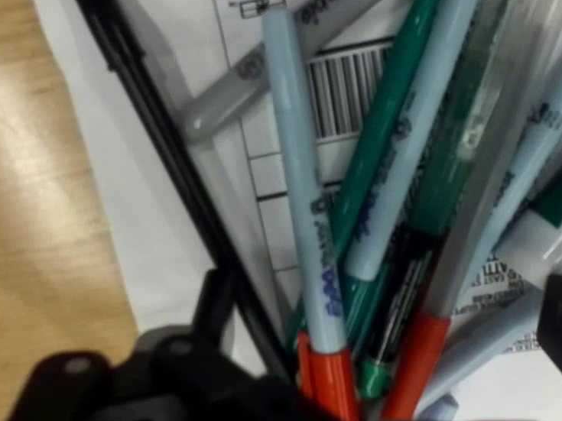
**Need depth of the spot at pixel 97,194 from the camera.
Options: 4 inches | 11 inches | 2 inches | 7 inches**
7 inches

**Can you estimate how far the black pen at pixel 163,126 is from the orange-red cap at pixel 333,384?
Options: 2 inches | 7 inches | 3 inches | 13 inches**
3 inches

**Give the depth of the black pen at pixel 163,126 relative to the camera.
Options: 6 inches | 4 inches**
6 inches

